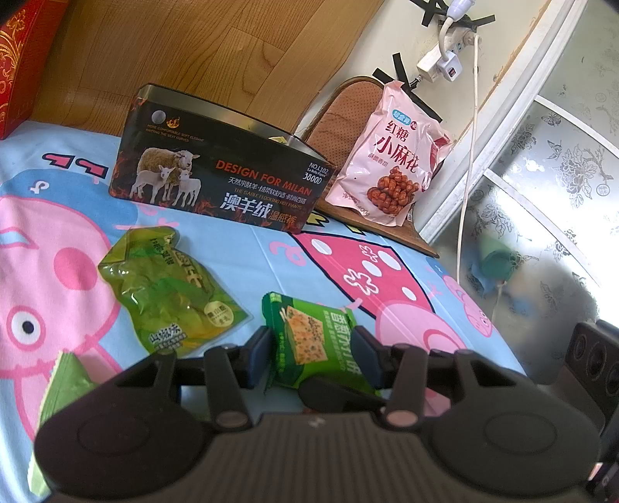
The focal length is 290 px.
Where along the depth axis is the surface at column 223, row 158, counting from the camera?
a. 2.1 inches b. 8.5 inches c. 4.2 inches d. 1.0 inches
b. 8.5 inches

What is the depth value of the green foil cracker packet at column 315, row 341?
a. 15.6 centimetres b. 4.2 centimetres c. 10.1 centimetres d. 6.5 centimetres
a. 15.6 centimetres

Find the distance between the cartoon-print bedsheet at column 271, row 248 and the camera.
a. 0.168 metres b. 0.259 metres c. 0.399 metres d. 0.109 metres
b. 0.259 metres

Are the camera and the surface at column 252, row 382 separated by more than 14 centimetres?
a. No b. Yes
a. No

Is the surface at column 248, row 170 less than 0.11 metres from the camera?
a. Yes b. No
b. No

